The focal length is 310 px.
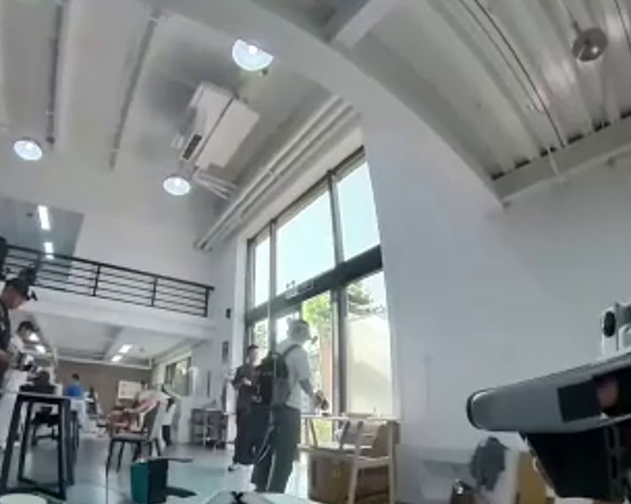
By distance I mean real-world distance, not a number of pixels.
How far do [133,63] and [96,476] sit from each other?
6.497 m

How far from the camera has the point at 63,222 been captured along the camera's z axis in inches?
244.38

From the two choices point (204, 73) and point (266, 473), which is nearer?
point (266, 473)

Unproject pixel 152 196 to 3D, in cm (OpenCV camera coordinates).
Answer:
(-385.6, -154.2, 717.9)

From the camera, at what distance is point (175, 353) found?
649.4cm

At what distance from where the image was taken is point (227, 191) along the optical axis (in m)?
6.814

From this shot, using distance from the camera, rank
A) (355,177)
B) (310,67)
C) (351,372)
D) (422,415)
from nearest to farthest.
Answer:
(310,67) → (422,415) → (351,372) → (355,177)

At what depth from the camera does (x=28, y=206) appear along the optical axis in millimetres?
5620

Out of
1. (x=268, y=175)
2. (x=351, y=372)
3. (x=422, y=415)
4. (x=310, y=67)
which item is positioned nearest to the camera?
(x=310, y=67)

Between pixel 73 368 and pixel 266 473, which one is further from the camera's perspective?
pixel 73 368

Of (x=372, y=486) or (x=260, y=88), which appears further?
(x=260, y=88)

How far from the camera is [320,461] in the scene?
2.450 metres

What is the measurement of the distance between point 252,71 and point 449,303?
4762mm

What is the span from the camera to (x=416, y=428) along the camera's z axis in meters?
2.776

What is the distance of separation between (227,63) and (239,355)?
17.916ft

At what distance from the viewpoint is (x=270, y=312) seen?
18.858 feet

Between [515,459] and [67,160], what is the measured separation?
9.062 m

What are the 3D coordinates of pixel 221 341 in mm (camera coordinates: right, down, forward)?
(-2004, 1879, 6345)

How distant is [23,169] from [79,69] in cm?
263.6

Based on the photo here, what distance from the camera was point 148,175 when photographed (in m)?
7.268

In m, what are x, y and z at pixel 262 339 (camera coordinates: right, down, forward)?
(-0.981, 1.643, 5.785)

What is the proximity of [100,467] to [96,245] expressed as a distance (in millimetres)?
5117

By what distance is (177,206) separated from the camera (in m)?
7.539
